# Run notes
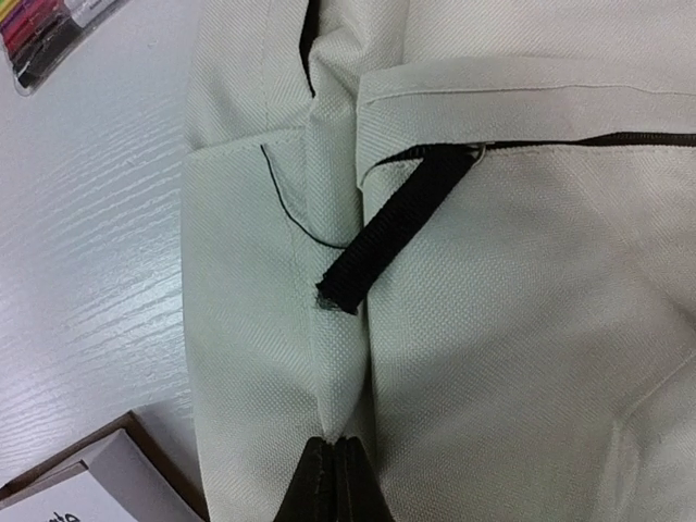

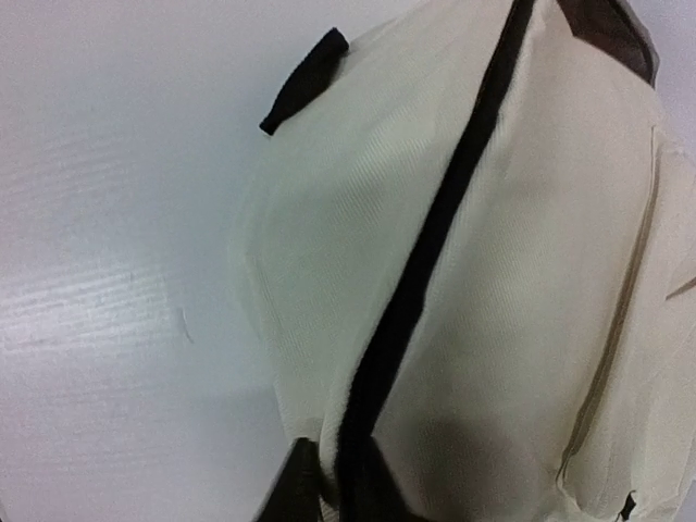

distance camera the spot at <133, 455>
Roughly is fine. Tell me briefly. About 15 cm from the camera.
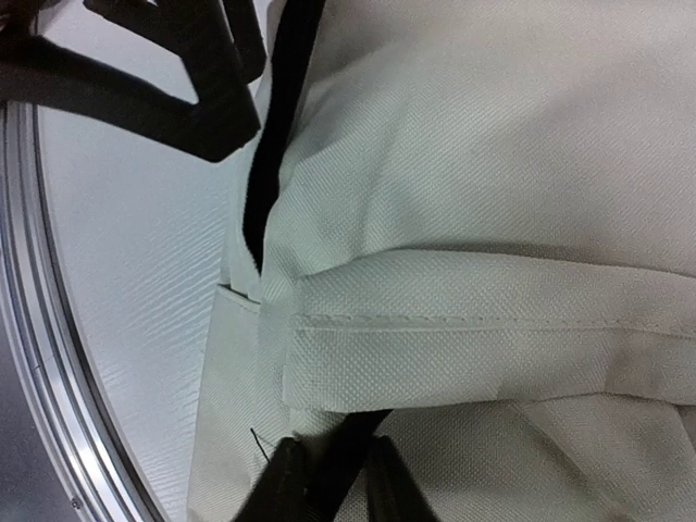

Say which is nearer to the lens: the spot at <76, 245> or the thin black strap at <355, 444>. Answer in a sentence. The thin black strap at <355, 444> is closer to the camera.
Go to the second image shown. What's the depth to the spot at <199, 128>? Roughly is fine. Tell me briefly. Roughly 17 cm.
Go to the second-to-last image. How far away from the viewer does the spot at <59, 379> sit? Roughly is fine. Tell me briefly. 14 cm from the camera.
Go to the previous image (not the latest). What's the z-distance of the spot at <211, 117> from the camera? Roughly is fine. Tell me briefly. Around 18 cm.
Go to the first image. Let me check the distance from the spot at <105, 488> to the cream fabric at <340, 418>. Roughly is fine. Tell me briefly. Around 10 cm, point to point.
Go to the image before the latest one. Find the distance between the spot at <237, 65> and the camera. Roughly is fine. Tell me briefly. I'd say 18 cm.
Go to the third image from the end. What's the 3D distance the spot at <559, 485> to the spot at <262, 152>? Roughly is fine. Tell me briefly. About 16 cm.
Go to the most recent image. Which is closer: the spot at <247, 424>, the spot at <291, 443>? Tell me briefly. Should be the spot at <291, 443>.
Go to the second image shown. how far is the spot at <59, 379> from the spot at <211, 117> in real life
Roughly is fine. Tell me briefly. About 15 cm.
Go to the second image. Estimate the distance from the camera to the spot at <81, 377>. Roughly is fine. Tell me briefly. 15 cm from the camera.
